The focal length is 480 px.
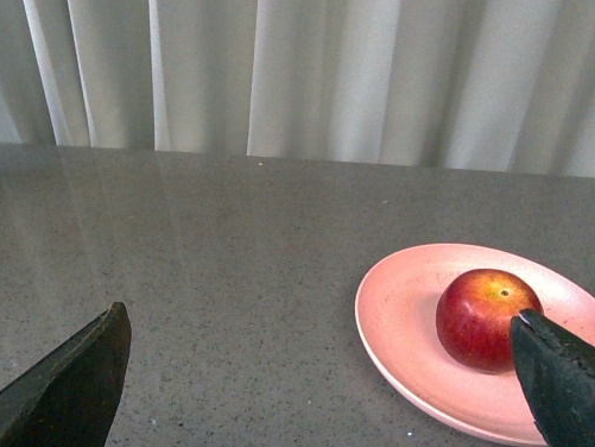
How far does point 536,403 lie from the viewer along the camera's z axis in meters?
0.094

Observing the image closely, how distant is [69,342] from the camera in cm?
8.3

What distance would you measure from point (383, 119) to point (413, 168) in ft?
0.303

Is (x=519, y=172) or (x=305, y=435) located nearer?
(x=305, y=435)

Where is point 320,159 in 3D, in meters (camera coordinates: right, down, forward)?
(0.036, -0.102, 0.769)

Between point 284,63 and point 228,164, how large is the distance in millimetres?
174

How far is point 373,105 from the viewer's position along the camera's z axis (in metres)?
0.692

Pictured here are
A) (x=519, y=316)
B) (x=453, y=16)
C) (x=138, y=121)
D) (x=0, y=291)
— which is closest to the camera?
(x=519, y=316)

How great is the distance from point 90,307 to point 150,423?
0.154 metres

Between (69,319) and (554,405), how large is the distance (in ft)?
1.428

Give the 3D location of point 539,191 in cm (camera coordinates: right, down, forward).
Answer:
(33.7, -4.4, 67.4)

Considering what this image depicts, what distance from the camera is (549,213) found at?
2.051 ft

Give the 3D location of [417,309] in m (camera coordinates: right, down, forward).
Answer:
(0.113, 0.081, 0.453)

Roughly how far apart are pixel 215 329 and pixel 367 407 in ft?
0.490

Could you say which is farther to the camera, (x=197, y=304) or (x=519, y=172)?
(x=519, y=172)

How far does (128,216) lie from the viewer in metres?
0.592

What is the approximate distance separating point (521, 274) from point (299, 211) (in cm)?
26.5

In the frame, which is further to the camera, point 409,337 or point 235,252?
point 235,252

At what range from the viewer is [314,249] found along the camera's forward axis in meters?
0.541

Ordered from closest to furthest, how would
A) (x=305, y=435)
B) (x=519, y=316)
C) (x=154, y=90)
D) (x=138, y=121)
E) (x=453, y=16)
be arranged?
(x=519, y=316) < (x=305, y=435) < (x=453, y=16) < (x=154, y=90) < (x=138, y=121)

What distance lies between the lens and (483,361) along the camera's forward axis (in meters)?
0.369

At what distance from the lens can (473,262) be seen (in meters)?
0.498

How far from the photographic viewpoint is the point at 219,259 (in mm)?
519
